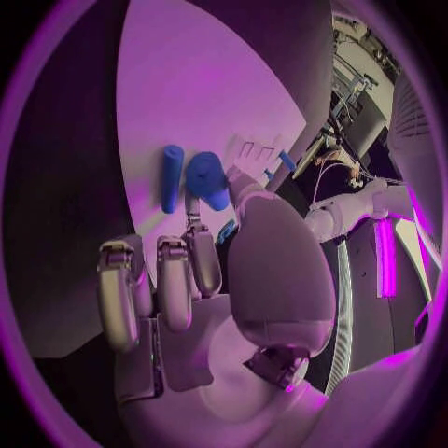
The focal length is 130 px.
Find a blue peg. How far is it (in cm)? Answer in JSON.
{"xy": [172, 176], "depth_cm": 8.2}
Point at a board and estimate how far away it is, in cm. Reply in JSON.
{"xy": [205, 83], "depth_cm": 6.3}
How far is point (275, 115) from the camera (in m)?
0.139
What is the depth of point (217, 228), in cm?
32.9
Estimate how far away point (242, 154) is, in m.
0.130
